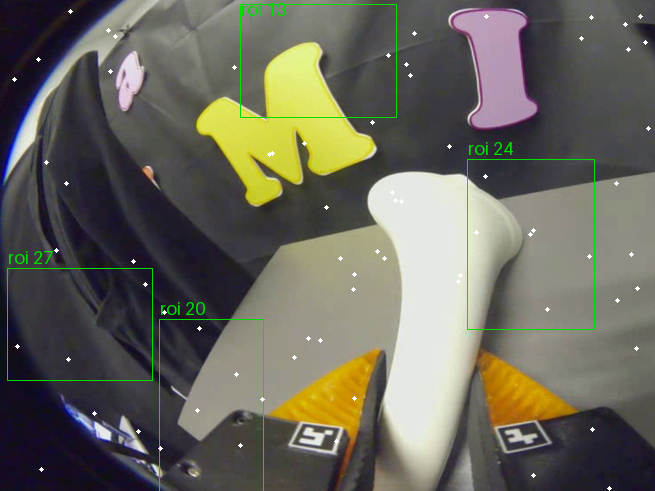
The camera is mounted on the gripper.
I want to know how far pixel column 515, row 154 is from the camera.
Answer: It's roughly 47.2 cm from the lens.
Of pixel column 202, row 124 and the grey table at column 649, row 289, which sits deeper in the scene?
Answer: Looks like pixel column 202, row 124.
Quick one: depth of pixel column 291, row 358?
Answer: Around 20.4 cm.
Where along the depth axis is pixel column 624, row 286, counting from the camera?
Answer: The camera is 8.1 cm from pixel column 624, row 286.
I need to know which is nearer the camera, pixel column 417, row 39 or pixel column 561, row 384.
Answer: That's pixel column 561, row 384.
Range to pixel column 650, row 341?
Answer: Approximately 5.2 cm.
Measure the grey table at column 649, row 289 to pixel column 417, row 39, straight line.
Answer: roughly 55.6 cm
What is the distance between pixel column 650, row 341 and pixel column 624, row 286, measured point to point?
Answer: Straight line: 4.1 cm.
